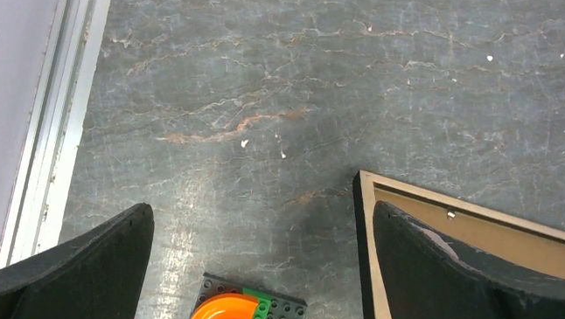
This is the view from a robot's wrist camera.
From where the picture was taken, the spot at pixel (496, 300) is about 7.1 centimeters away.
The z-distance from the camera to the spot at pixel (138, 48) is 42.7 centimeters.
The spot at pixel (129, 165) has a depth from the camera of 42.3 centimeters.
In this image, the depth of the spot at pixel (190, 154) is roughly 43.2 centimeters.
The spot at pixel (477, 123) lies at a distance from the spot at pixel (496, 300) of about 46.0 centimeters.
